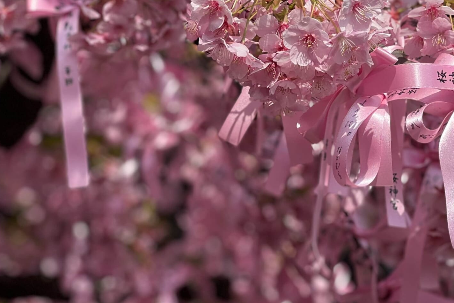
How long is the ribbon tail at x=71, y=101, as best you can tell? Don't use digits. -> twelve centimetres
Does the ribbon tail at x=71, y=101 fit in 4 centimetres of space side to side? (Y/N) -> Y
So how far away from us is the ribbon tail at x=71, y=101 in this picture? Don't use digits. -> eighty-five centimetres
